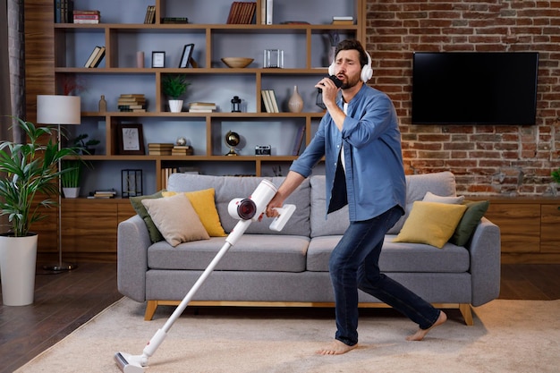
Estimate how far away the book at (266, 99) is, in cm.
632.4
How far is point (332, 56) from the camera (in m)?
6.346
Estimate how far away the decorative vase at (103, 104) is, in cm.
636.5
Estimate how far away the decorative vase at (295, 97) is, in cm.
633.6
